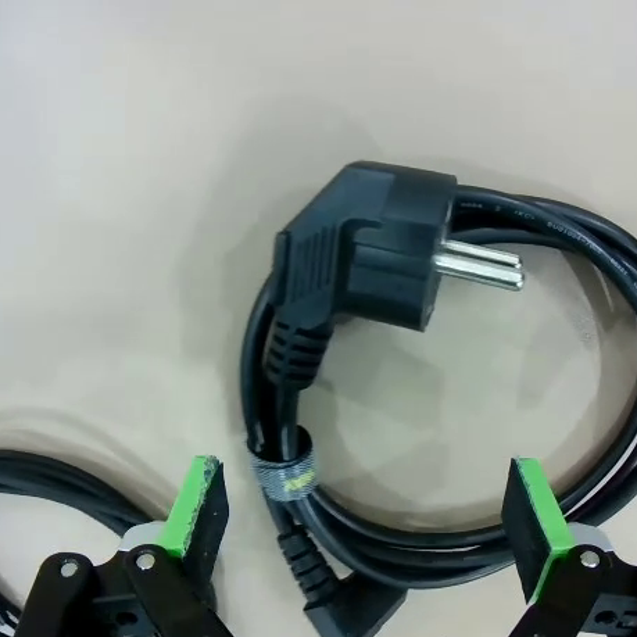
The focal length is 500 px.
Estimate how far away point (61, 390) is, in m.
0.150
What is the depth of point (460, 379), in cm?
15.5
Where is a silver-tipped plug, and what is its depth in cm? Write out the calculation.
Pixel: (460, 260)
Edges: (435, 254), (523, 274)
Apparent size = sqrt((523 - 435)^2 + (274 - 254)^2) = 90 px
Real size ≈ 1.8 cm
Depth = focal length * real size / apparent size = 500 * 1.8 / 90 = 10.0 cm
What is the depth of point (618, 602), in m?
0.085
